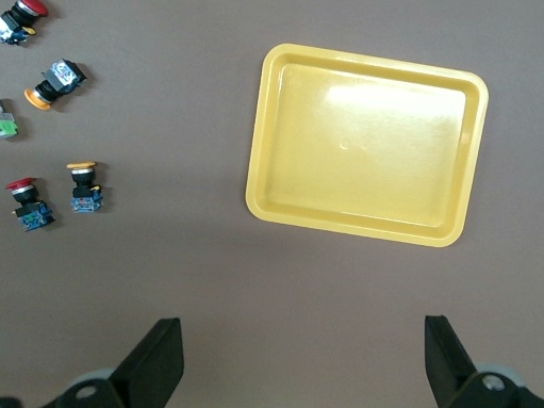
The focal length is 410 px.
Width of the yellow tray located at (367, 141) greater than 50 centimetres?
No.

